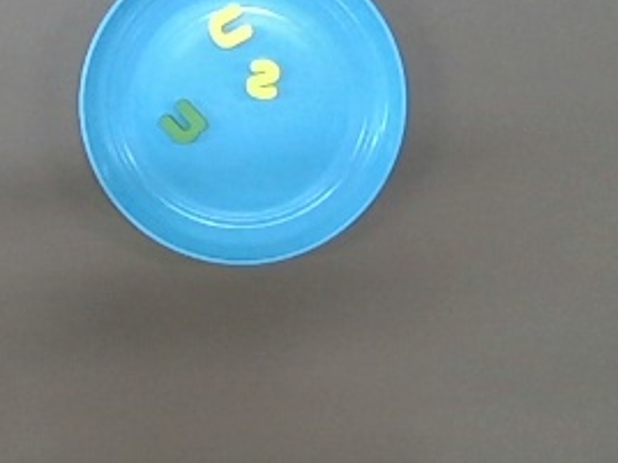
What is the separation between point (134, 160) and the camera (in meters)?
0.547

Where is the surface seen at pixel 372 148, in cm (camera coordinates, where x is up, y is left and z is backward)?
(5.2, -3.8, -55.8)

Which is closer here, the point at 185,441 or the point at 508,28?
the point at 508,28

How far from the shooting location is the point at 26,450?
1.985ft

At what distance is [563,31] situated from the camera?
569 millimetres

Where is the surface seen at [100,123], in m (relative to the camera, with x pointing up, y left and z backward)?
(0.066, 0.127, -0.531)

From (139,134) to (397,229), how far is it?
17.7 cm

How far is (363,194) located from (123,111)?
0.156m

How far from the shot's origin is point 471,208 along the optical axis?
0.594m

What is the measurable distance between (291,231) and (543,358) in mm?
195

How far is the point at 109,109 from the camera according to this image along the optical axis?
1.747ft

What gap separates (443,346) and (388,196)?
11.1 centimetres

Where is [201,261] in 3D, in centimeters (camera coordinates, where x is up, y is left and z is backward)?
(-1.9, 7.0, -57.7)

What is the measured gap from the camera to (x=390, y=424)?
629 mm

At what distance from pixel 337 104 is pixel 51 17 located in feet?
0.607

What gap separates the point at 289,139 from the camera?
56.0 centimetres

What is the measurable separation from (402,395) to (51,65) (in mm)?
318

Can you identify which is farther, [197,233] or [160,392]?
[160,392]

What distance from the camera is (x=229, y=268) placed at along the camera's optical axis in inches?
23.06

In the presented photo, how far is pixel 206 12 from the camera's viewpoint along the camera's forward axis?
0.531 m

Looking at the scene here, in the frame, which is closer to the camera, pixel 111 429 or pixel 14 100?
pixel 14 100
